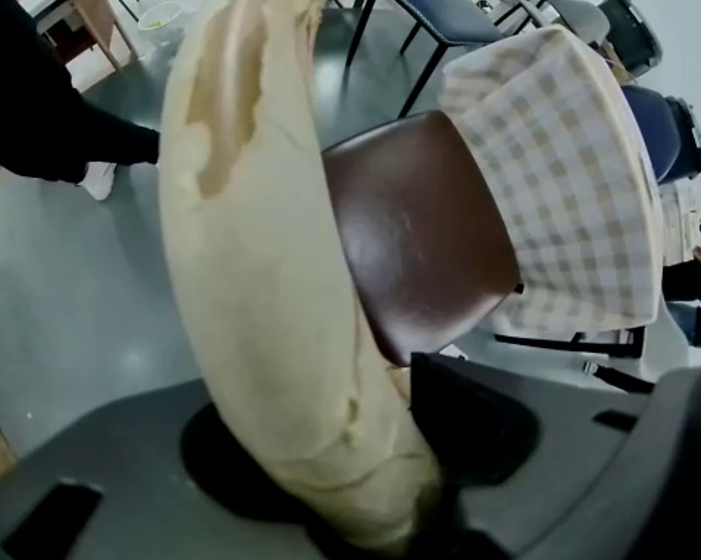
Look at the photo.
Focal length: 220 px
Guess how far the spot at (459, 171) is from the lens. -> approximately 34.7 cm
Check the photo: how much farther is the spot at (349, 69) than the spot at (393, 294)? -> approximately 32.8 cm
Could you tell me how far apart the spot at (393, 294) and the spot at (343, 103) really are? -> approximately 76.8 cm
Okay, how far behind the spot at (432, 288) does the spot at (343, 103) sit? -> approximately 32.5 cm
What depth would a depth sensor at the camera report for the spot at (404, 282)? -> approximately 33.8 cm
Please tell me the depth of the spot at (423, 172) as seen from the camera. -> approximately 33.2 cm
